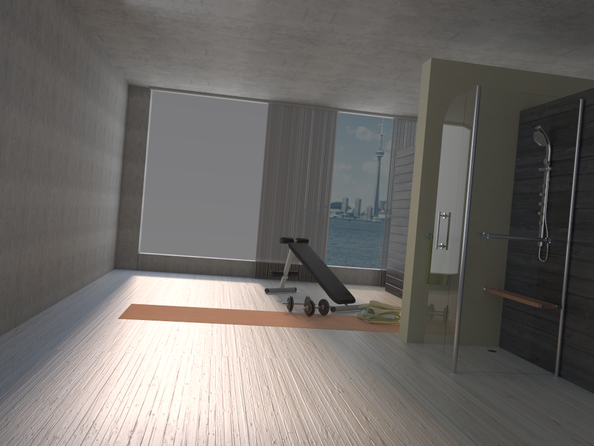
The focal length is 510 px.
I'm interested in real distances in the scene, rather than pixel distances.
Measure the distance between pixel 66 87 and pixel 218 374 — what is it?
312cm

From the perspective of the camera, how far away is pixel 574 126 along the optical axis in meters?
3.81

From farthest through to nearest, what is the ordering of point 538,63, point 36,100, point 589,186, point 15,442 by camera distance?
point 538,63, point 36,100, point 589,186, point 15,442

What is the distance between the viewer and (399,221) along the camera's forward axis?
24.5 feet

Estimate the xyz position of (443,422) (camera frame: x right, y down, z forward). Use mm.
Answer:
(786, 1069, 2760)

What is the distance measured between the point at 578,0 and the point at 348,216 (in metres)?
34.6

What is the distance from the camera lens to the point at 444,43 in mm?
4850

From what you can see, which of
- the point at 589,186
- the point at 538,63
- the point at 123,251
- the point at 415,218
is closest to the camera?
the point at 589,186

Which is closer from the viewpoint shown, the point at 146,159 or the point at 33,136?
the point at 33,136

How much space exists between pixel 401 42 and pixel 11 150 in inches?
137

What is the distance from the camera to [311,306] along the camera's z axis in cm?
528

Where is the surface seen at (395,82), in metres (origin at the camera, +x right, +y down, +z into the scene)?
(1.21, -1.73, 6.31)

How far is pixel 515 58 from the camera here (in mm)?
5106

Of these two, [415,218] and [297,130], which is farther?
[297,130]

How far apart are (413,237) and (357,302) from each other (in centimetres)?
217

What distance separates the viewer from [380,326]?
5.14 m

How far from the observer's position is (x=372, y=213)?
123 ft

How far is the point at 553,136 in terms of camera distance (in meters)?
3.78

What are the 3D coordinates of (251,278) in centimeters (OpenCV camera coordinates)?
(-71, 86, 802)

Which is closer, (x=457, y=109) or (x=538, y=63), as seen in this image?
(x=457, y=109)

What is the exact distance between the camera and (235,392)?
9.70 feet

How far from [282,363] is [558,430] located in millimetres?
1729

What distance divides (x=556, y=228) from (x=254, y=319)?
277 centimetres
